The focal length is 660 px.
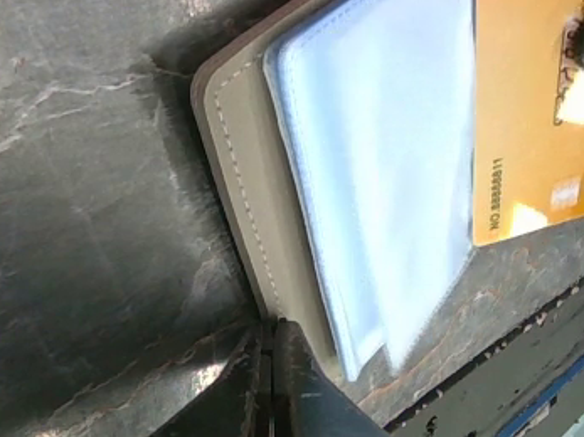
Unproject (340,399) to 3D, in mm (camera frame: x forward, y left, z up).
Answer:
(97, -7, -27)

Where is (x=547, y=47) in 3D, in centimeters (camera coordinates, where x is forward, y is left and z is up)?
(16.0, -6.1, 4.1)

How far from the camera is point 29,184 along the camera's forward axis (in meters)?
0.099

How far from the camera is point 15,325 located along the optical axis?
0.346 ft

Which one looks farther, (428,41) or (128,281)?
(428,41)

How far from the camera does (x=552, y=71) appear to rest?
0.164m

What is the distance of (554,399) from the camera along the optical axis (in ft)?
1.097

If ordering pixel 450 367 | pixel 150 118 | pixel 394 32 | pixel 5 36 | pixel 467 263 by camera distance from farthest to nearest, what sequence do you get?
pixel 450 367, pixel 467 263, pixel 394 32, pixel 150 118, pixel 5 36

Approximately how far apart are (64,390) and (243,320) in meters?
0.042

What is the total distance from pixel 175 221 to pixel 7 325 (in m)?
0.034

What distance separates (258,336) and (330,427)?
5.0cm

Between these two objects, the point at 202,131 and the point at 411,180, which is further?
the point at 411,180

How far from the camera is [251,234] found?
0.131 metres

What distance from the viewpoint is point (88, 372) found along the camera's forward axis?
12.0 cm

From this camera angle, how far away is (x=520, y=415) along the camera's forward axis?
1.022 feet

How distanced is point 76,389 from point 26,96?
5.5 centimetres

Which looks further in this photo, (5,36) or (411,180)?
(411,180)

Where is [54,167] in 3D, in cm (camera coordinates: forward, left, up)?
(10.1, 3.6, 0.8)

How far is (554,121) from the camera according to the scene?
17.3 centimetres

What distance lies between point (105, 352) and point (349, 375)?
0.233 feet

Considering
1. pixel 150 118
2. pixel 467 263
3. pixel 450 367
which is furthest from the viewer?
pixel 450 367

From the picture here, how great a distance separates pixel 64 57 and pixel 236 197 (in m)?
0.041

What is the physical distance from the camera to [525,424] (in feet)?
1.038
